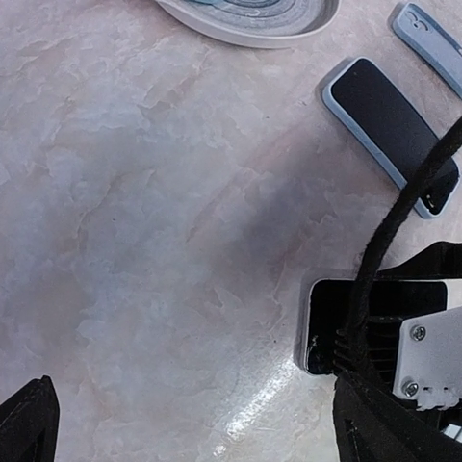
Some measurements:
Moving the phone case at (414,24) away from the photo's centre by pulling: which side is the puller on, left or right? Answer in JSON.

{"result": "right"}

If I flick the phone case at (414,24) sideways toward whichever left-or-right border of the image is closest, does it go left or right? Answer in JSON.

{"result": "right"}

